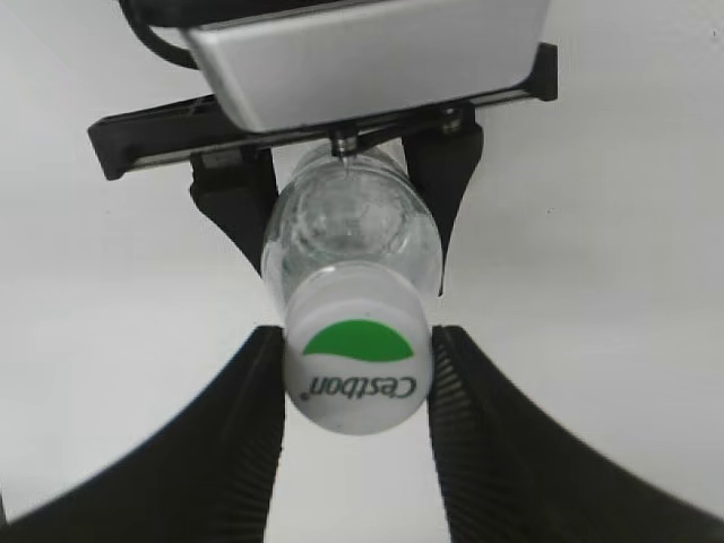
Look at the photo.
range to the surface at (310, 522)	0.330 m
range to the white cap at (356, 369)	0.110 m
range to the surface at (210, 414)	0.083 m
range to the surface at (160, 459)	0.072 m
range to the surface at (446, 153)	0.190 m
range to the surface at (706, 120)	0.283 m
